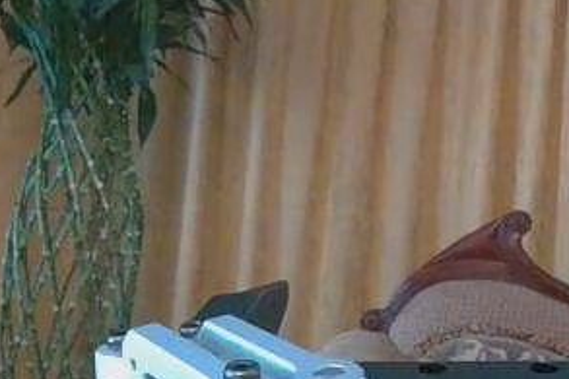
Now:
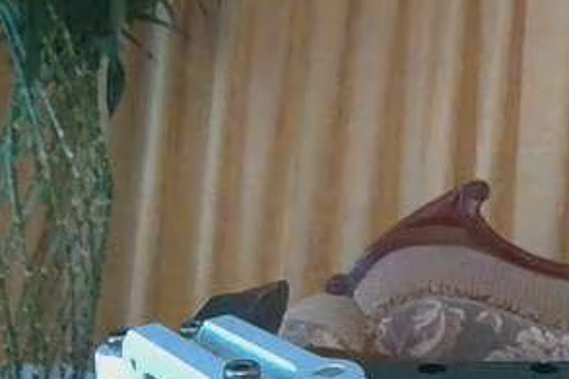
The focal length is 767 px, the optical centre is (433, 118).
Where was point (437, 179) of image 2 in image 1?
[476, 211]
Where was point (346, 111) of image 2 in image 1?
[381, 139]
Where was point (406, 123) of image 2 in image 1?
[443, 151]
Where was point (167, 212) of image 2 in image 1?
[200, 243]
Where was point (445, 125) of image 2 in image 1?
[483, 152]
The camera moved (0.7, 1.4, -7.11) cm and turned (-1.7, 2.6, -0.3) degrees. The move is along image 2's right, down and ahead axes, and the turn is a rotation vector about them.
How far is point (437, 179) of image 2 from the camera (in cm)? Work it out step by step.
Match in image 1: (476, 211)
Lens distortion: small
Without the rotation = (476, 211) rotated by (1.7, -2.6, 0.3) degrees = (441, 188)
Parallax in y = 188 - 179 = 9 px, too small to triangulate
Depth by eye ~ 234.8 cm
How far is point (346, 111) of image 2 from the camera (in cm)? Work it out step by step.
Match in image 1: (381, 139)
Lens distortion: small
Without the rotation = (381, 139) rotated by (1.7, -2.6, 0.3) degrees = (346, 116)
Parallax in y = 116 - 111 = 5 px, too small to triangulate
Depth by eye ~ 241.4 cm
